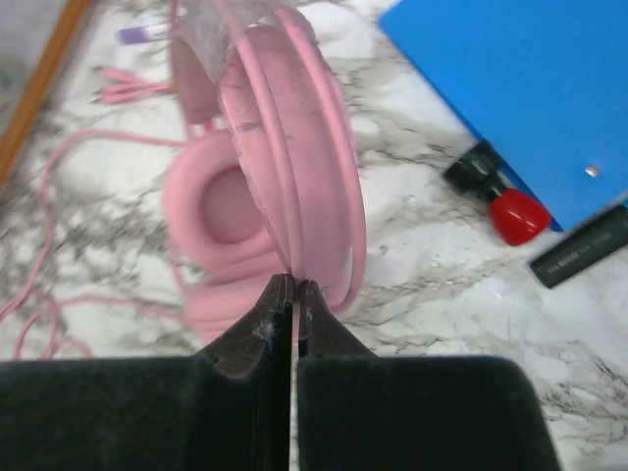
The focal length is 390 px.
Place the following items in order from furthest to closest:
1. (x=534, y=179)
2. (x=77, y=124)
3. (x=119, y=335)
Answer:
(x=77, y=124) → (x=119, y=335) → (x=534, y=179)

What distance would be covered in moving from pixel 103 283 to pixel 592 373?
41.7 centimetres

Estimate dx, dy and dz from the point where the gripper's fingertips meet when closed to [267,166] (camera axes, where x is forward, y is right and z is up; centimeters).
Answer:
(-2.1, -1.1, 4.3)

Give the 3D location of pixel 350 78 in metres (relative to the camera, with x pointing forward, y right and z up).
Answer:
(0.329, 0.029, 0.137)

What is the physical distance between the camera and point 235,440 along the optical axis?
5.5cm

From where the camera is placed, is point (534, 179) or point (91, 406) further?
point (534, 179)

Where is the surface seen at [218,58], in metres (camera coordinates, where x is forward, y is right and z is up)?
(0.130, -0.034, 0.061)

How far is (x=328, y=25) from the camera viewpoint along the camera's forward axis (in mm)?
336

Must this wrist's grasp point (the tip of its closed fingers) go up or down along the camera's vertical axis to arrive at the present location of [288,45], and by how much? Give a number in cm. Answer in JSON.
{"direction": "up", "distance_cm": 8.6}

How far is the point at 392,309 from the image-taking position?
30.9 centimetres

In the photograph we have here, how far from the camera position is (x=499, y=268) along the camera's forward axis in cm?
29.4

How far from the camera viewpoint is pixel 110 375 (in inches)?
1.31

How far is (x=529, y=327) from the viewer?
28.8 cm

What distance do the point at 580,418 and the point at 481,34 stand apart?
298mm

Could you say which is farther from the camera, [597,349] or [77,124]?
[77,124]

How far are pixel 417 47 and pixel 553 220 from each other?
17.2 cm

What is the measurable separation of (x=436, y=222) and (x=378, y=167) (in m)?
0.065

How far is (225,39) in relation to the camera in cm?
12.6

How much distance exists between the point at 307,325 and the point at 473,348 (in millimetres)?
243

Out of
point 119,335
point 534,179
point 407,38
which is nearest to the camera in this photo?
point 534,179

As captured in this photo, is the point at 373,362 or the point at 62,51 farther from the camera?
the point at 62,51

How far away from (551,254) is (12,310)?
49.5cm

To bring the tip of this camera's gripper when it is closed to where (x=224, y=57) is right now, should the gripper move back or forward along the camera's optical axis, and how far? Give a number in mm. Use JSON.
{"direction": "back", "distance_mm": 21}

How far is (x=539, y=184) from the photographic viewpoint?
0.274m

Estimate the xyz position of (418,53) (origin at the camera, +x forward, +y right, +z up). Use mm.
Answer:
(311, 83, 151)

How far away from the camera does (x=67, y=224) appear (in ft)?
1.238

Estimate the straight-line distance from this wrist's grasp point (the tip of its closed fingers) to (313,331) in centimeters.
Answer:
5.7
